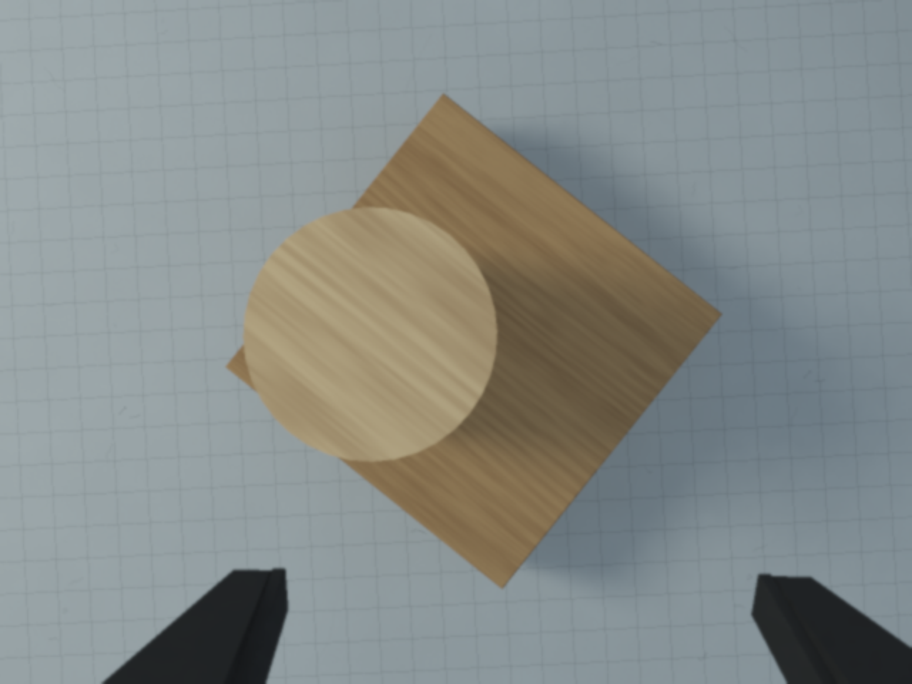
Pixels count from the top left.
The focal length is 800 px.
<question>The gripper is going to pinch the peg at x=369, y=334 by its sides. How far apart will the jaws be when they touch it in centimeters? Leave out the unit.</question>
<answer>4.8</answer>
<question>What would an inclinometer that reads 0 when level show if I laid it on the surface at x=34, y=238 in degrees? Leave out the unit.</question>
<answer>0</answer>
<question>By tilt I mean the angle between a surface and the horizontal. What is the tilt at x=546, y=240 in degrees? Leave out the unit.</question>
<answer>0</answer>
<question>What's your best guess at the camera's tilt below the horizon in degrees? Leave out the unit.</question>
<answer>89</answer>
